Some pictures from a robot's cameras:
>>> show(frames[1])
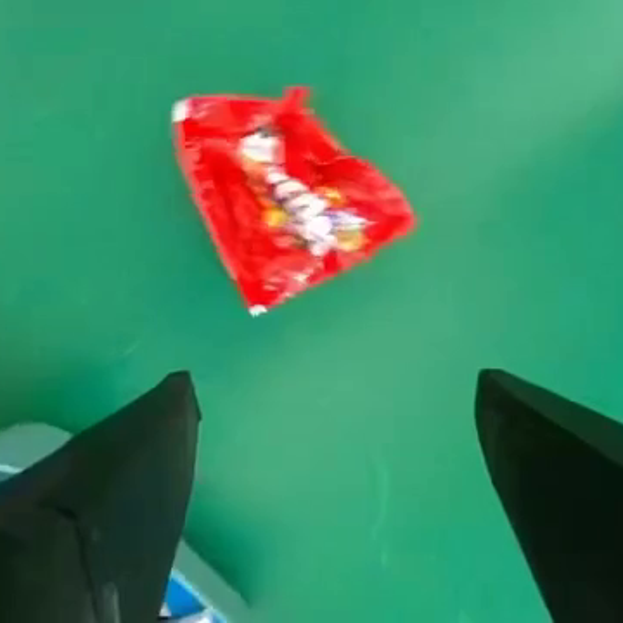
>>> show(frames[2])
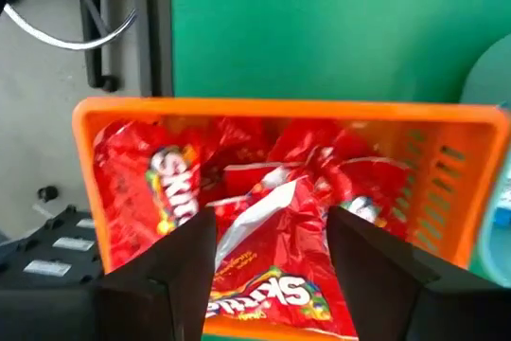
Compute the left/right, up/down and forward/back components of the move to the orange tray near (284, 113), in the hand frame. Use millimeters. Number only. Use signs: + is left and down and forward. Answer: [-3, -37, +8]
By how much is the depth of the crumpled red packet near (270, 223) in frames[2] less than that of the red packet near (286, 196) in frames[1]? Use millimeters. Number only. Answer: 72
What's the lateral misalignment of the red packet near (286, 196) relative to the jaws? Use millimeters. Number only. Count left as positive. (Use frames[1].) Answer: +9
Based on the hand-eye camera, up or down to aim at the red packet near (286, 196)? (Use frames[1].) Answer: up
